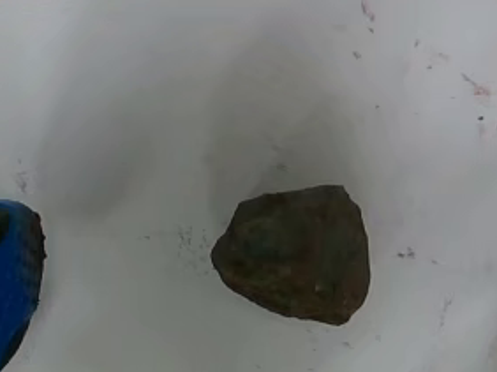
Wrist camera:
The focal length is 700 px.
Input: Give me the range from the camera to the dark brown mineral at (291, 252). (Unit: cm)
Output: 10.4 cm.
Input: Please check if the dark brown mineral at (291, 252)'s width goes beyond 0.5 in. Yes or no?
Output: Yes.
